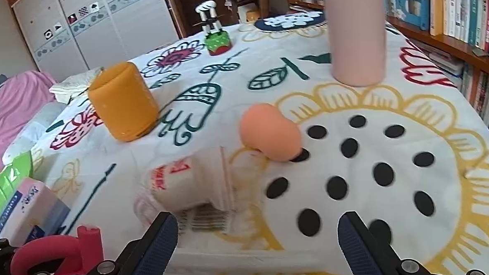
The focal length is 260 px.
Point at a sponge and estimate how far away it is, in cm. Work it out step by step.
Location: (268, 135)
Edges: (241, 117), (302, 148)
Size in the image = sqrt((302 - 241)**2 + (148 - 117)**2) = 68 px
Actual size ~ 5.4 cm
Depth = focal length * actual size / size in the image = 260 * 5.4 / 68 = 20.6 cm
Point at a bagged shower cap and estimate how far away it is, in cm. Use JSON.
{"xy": [191, 181], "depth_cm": 16.8}
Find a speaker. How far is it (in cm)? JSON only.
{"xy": [123, 103], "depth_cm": 25.2}
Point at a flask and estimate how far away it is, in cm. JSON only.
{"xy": [355, 11], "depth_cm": 20.3}
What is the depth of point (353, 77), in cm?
25.2
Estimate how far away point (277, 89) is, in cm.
28.5
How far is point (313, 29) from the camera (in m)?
0.416
